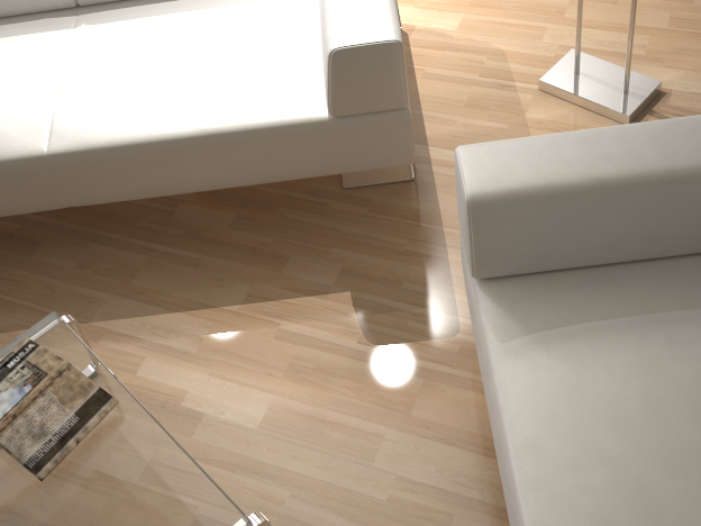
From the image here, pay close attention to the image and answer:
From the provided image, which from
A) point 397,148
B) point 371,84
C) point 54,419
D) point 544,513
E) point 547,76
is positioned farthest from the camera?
point 547,76

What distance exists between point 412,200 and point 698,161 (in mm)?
942

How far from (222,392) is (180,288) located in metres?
0.35

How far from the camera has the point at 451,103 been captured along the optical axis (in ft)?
9.36

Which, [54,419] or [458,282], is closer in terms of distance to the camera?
[54,419]

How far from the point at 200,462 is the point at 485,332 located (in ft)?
2.38

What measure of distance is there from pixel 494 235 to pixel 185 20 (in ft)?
3.92

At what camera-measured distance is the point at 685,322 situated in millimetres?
1797

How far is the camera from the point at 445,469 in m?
2.11

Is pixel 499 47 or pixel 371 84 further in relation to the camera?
pixel 499 47

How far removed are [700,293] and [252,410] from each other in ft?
3.26

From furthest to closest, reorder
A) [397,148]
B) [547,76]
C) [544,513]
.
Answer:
[547,76] → [397,148] → [544,513]

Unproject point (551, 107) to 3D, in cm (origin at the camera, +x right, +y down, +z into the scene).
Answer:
(57, -44, 279)

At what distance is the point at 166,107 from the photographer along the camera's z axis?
2.37 metres

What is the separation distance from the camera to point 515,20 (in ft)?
10.1

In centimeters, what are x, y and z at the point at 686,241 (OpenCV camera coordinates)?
(63, -4, 188)

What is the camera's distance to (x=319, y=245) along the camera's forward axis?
2553 millimetres

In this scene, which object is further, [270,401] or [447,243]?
[447,243]

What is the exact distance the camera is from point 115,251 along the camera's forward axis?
2.62 m

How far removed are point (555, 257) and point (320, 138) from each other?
0.70 m

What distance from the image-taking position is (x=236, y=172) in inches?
94.7

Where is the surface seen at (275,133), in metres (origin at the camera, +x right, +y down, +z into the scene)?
(-0.18, -0.31, 2.32)

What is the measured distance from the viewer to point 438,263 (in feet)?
8.10
